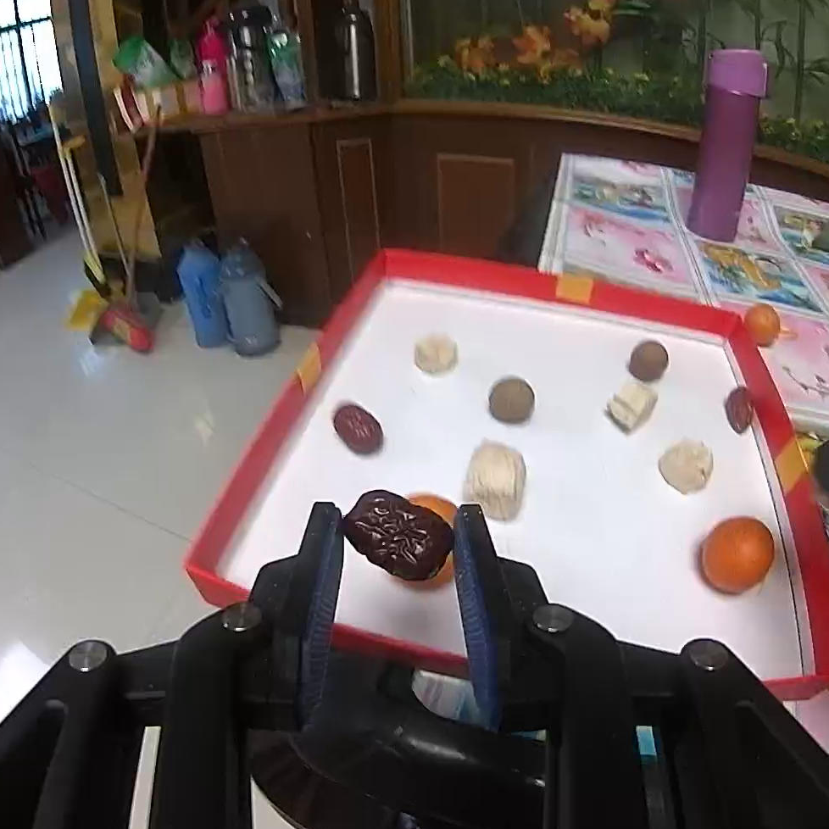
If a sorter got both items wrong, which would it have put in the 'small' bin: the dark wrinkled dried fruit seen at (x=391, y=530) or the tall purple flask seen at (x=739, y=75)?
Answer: the tall purple flask
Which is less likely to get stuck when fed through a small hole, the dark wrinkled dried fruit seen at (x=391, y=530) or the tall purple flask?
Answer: the dark wrinkled dried fruit
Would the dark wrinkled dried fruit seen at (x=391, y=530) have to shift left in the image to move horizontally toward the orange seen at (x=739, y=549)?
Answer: no
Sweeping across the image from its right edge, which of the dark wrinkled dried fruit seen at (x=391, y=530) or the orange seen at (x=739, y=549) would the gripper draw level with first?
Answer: the orange
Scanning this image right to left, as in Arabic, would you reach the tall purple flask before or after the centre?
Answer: before
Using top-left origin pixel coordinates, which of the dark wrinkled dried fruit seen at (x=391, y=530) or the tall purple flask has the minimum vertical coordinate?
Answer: the tall purple flask
